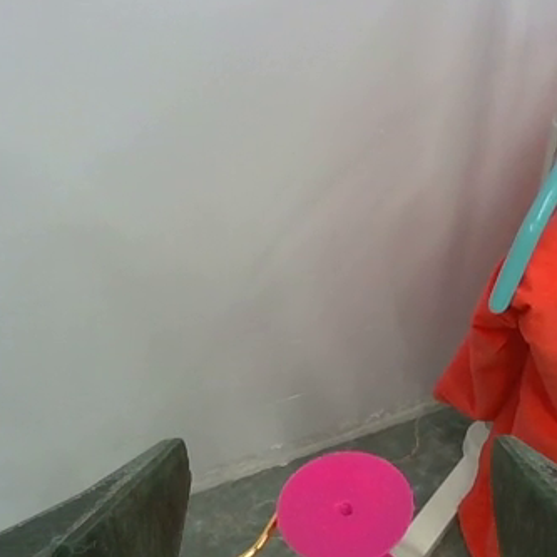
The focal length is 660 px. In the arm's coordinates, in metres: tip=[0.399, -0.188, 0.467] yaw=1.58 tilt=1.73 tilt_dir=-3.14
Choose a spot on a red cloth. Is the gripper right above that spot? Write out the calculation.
Red cloth: pixel (546, 370)
Going straight down, the gripper lands: below the picture
Error right in the picture ≈ 0.127 m
Error up in the picture ≈ 0.195 m
Picture right, in the arm's axes = (cos(yaw), sin(yaw)) = (cos(1.58), sin(1.58)) = (-0.009, 1.000)
Picture up, in the arm's axes = (-sin(yaw), cos(yaw)) = (-1.000, -0.009)
Move = error right × picture right + error up × picture up = 0.127 × (-0.009, 1.000) + 0.195 × (-1.000, -0.009) = (-0.196, 0.125) m
Target = tip + move = (0.399, -0.188) + (-0.196, 0.125) = (0.203, -0.063) m
Length of the move = √((-0.196)² + 0.125²) = 0.232 m
Lined up (within 0.02 m)? 0.232 ≥ 0.02, so no
